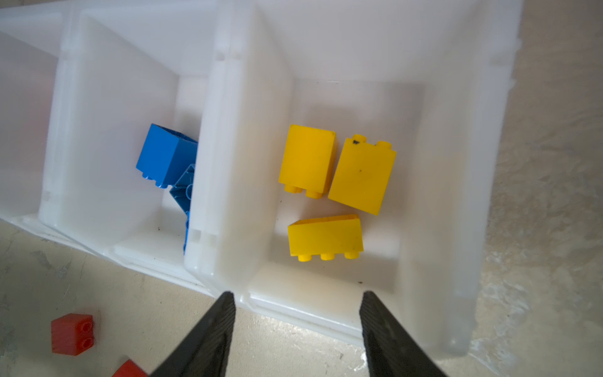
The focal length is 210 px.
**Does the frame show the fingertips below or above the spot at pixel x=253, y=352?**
above

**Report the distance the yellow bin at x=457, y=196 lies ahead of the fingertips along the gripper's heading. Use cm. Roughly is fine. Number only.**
1

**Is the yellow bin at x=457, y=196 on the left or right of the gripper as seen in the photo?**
right

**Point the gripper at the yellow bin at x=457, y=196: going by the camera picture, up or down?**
up

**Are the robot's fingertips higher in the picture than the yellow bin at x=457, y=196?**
no

